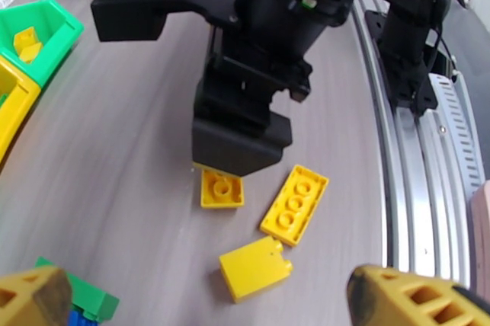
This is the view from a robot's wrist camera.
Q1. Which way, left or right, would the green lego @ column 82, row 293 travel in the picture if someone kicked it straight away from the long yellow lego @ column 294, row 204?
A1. left

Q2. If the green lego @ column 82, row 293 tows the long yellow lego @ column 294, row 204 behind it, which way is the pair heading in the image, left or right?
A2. left

